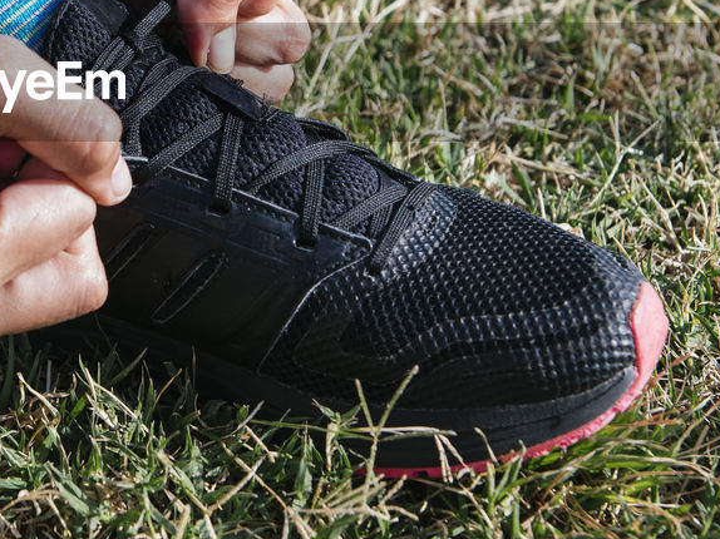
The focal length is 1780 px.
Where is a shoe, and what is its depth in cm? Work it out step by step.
Pixel: (348, 268)
Edges: (49, 57), (612, 414)
Size in the image = √((612 − 49)² + (414 − 57)²) = 667 px
Physical size ≈ 20.2 cm
Distance = focal length × physical size / size in the image = 1780 × 20.2 / 667 = 53.9 cm
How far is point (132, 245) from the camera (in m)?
0.544
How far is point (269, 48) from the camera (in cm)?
62.9
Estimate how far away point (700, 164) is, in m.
0.625
